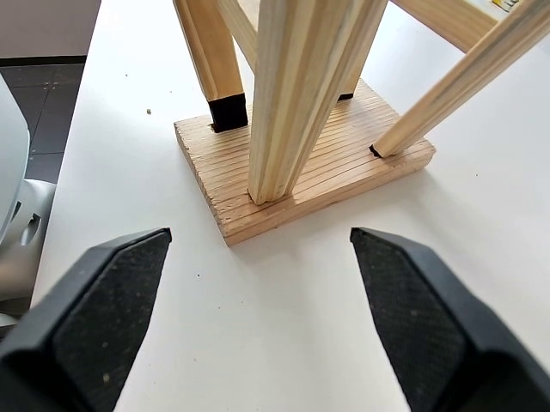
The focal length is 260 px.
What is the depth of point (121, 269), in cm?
7.0
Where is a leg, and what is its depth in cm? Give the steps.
Location: (209, 38)
Edges: (195, 67), (234, 54)
Span in pixels = sqrt((234 - 195)**2 + (67 - 54)**2) = 41 px
Physical span ~ 3.1 cm
Depth = focal length * physical span / span in pixels = 260 * 3.1 / 41 = 19.7 cm
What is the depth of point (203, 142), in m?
0.229
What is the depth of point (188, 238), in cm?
20.5
